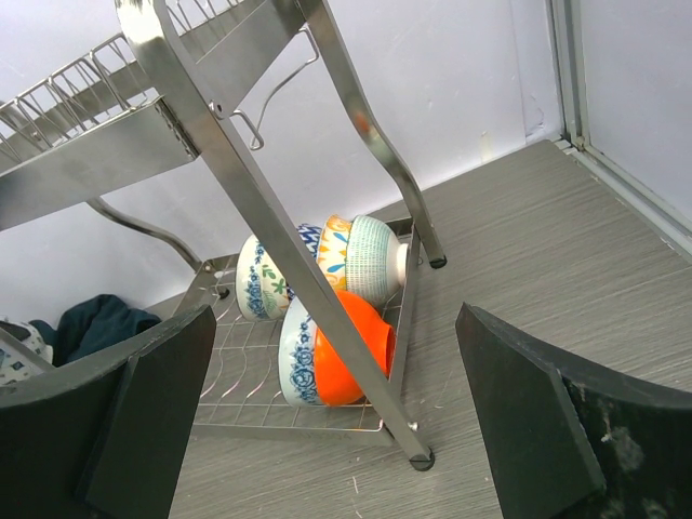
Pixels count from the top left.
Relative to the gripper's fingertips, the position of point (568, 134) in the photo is higher.
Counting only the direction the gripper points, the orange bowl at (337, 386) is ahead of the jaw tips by 7.4 cm.
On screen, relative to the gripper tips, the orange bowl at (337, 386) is lower.
